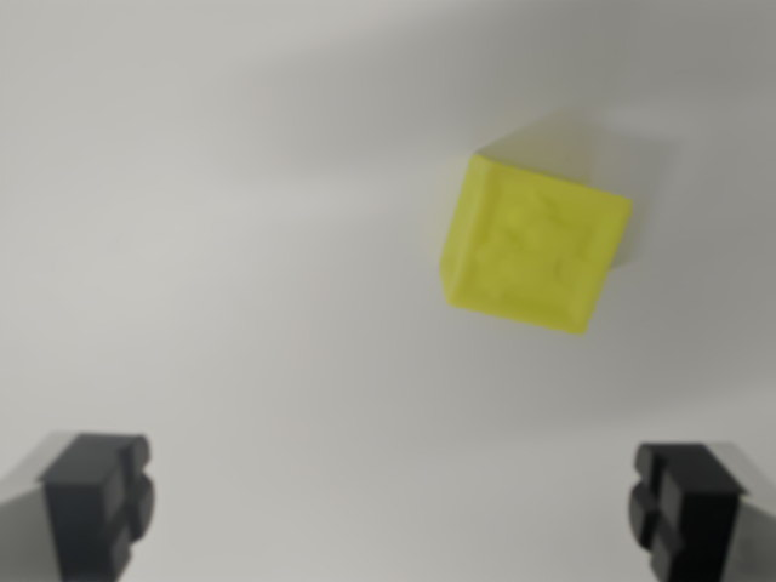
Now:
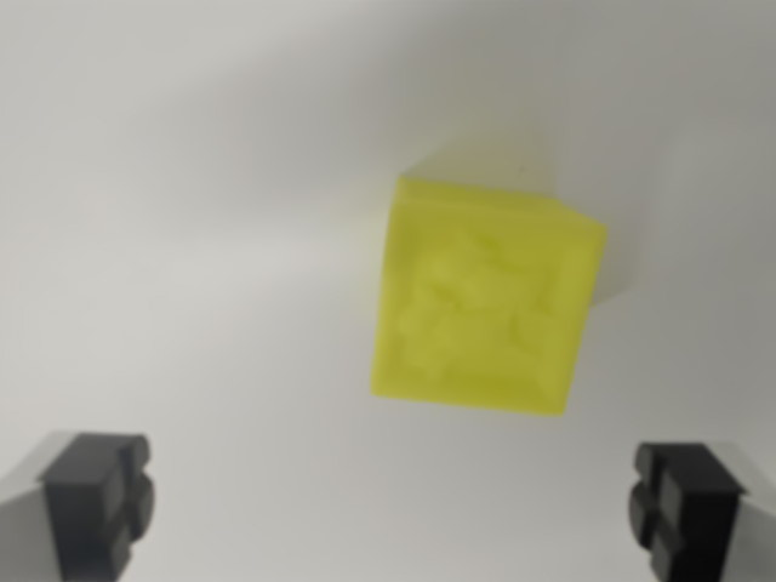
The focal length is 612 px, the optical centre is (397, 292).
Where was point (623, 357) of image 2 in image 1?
[622, 313]
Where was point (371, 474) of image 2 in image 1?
[415, 385]
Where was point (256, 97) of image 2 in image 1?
[376, 78]
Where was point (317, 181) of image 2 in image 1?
[411, 148]
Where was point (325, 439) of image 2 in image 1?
[383, 352]
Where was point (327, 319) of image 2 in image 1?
[401, 257]
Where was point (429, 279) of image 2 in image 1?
[504, 224]
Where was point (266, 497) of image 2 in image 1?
[329, 394]
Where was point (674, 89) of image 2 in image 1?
[687, 112]
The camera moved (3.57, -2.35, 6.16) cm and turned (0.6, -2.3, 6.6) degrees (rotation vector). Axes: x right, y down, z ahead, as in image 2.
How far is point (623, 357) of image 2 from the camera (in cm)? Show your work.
Same point in image 1: (622, 313)
Lens distortion: small
With the camera's turn undone = (622, 313) rotated by (-0.6, 2.3, -6.6) degrees = (652, 292)
Shift in y = 292 − 357 = -65 px
Pixels from centre = 292 − 292 = 0 px
Depth = (focal length × move down − pixels from centre × move ahead) / shift = (612 × (-2.35) − 0 × 6.16) / (-65) = (-1438.2 − 0) / (-65) = -1438.2 / (-65) = 22.1 cm
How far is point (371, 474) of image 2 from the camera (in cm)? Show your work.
Same point in image 1: (415, 385)
Lens distortion: small
With the camera's turn undone = (415, 385) rotated by (-0.6, 2.3, -6.6) degrees = (451, 388)
Shift in y = 388 − 474 = -86 px
Pixels from centre = 388 − 292 = 96 px
Depth = (focal length × move down − pixels from centre × move ahead) / shift = (612 × (-2.35) − 96 × 6.16) / (-86) = (-1438.2 − 591.36) / (-86) = -2029.56 / (-86) = 23.6 cm
